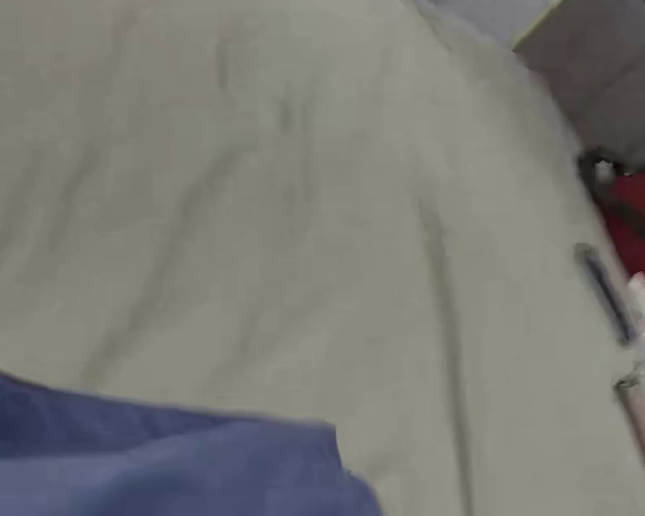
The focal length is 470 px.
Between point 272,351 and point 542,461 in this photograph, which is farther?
point 542,461

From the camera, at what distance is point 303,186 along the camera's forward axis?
33.4 centimetres

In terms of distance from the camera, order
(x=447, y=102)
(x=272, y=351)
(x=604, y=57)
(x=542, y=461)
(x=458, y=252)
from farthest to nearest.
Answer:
(x=604, y=57) > (x=447, y=102) > (x=458, y=252) > (x=542, y=461) > (x=272, y=351)

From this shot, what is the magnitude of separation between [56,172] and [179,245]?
8.2 centimetres

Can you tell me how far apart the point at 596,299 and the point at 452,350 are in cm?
33.3

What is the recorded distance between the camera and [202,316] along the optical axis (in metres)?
0.232

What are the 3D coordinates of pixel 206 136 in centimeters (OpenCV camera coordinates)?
(-7.9, -8.4, 31.3)

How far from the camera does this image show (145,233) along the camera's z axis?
9.57 inches

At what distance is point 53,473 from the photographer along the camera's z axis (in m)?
0.148

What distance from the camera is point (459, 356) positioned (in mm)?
315

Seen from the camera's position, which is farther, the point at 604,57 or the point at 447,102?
the point at 604,57

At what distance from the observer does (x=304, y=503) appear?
19.1 centimetres

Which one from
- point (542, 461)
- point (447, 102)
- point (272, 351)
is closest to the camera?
point (272, 351)

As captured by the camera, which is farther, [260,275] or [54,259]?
[260,275]

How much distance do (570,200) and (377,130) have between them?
1.352 feet

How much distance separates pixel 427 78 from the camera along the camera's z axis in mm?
612

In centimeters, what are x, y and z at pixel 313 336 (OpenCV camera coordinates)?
(-0.5, 4.3, 26.0)

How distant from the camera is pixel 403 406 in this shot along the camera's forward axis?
26.3cm

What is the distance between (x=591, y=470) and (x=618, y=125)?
2.638 ft

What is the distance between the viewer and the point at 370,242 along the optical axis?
0.336 meters

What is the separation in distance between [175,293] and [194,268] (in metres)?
0.020

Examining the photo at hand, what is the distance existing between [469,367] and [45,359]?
26.4cm

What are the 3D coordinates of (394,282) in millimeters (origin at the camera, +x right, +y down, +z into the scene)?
(50, 17, 325)
